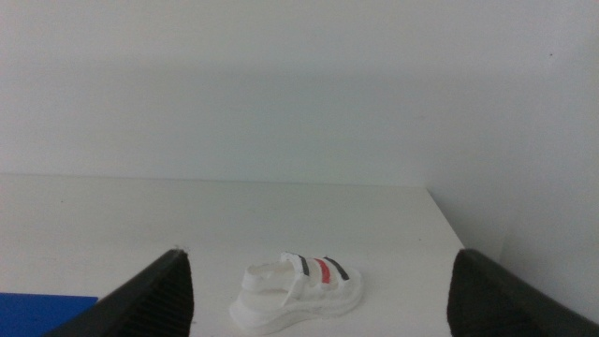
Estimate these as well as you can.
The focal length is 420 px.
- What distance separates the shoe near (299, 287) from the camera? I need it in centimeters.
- Approx. 39.2 cm
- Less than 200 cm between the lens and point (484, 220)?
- Yep
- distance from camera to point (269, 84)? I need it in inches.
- Approx. 23.7 in
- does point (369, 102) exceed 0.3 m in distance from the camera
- Yep
